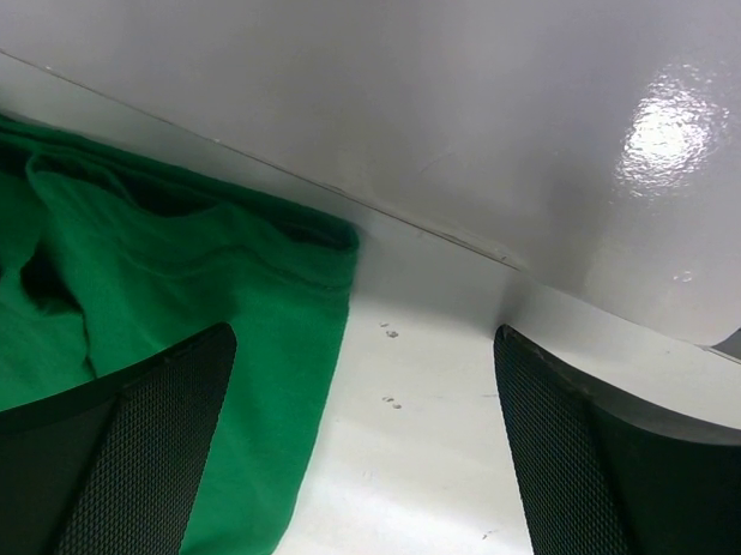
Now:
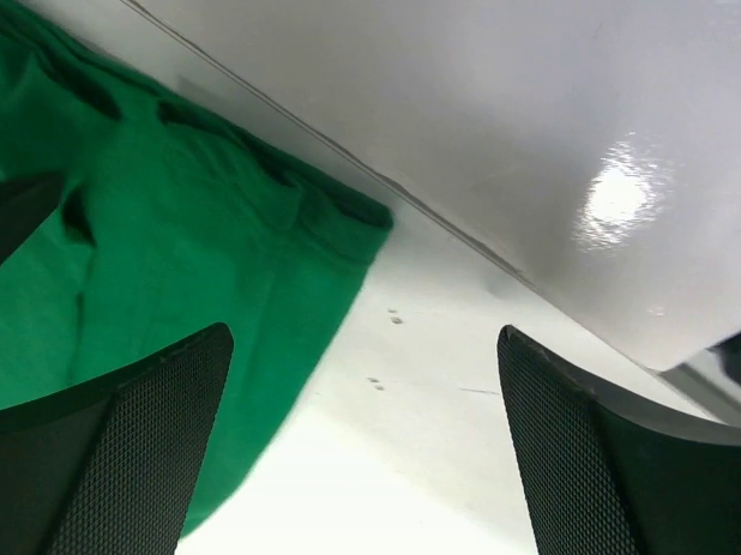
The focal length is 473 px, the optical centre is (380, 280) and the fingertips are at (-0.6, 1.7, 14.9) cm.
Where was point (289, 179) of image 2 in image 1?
[225, 210]
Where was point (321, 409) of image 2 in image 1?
[345, 436]
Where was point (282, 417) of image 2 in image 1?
[309, 451]
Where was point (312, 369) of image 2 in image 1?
[324, 401]
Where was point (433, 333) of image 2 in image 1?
[438, 343]
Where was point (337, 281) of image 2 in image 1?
[319, 309]
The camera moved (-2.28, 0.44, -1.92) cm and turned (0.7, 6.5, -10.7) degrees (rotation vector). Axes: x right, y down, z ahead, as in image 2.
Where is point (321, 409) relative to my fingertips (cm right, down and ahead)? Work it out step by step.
Match in image 1: (345, 436)
Lens distortion: small
Without the rotation = (345, 436) rotated by (-0.7, -6.5, 10.7) degrees = (261, 431)
Disparity in x = 261 - 321 = -60 px
Pixels from centre = 261 - 380 = -119 px
Depth = (focal length × move right - pixels from centre × move ahead) / disparity = (473 × (-2.28) - (-119) × (-1.92)) / (-60) = (-1078.44 - 228.48) / (-60) = -1306.92 / (-60) = 21.8 cm
Right of the camera = (x - centre x) × depth / focal length = (321 - 380) × 21.8 / 473 = -2.7 cm
Down from the camera = (y - centre y) × depth / focal length = (409 - 280) × 21.8 / 473 = 5.9 cm
From the fingertips = (right, down, depth) - fingertips = (-2.7, 5.9, 21.8) - (-0.6, 1.7, 14.9) = (-2.1, 4.2, 6.9) cm
Would the fingertips close on that exact spot? no
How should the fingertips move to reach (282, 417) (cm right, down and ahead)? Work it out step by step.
Match in image 1: (309, 451)
Lens distortion: small
Without the rotation = (309, 451) rotated by (-0.7, -6.5, 10.7) degrees = (220, 441)
Disparity in x = 220 - 282 = -62 px
Pixels from centre = 220 - 380 = -160 px
Depth = (focal length × move right - pixels from centre × move ahead) / disparity = (473 × (-2.28) - (-160) × (-1.92)) / (-62) = (-1078.44 - 307.2) / (-62) = -1385.64 / (-62) = 22.3 cm
Right of the camera = (x - centre x) × depth / focal length = (282 - 380) × 22.3 / 473 = -4.6 cm
Down from the camera = (y - centre y) × depth / focal length = (417 - 280) × 22.3 / 473 = 6.5 cm
From the fingertips = (right, down, depth) - fingertips = (-4.6, 6.5, 22.3) - (-0.6, 1.7, 14.9) = (-4.0, 4.8, 7.4) cm
Would the fingertips close on that exact spot? no
